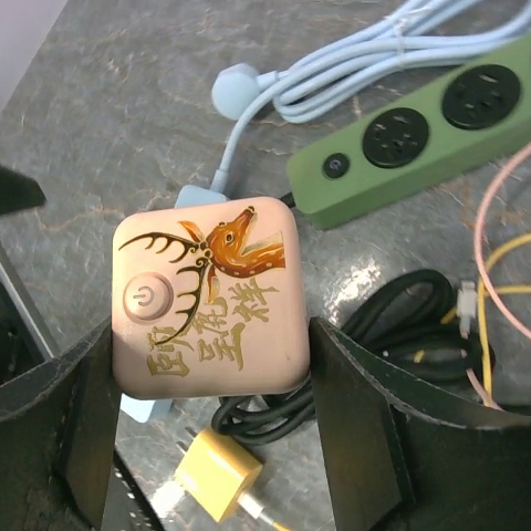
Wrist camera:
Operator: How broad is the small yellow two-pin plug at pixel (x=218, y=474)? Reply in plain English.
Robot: 1.7 in or so.
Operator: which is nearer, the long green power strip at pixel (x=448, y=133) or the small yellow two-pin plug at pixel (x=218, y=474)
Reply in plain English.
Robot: The long green power strip is closer to the camera.
